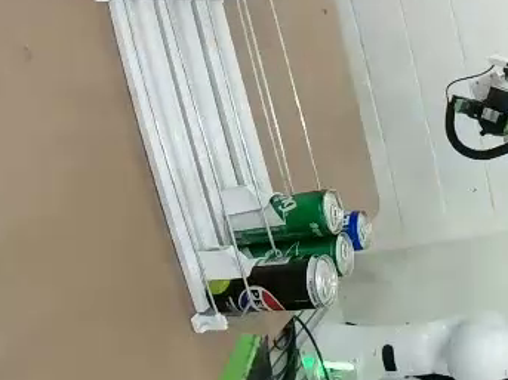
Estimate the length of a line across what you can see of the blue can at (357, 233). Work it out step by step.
Real span ≈ 4.9 cm
Edge pixels: (357, 210), (357, 250)
Span in pixels = 250 - 210 = 40 px
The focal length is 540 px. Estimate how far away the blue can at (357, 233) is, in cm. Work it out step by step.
Distance = focal length * real span / span in pixels = 540 * 4.9 / 40 = 66.2 cm
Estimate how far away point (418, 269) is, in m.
2.181
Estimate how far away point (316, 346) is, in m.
1.007
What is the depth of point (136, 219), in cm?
49.7
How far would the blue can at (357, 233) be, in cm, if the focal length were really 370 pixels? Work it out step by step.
Distance = focal length * real span / span in pixels = 370 * 4.9 / 40 = 45.3 cm
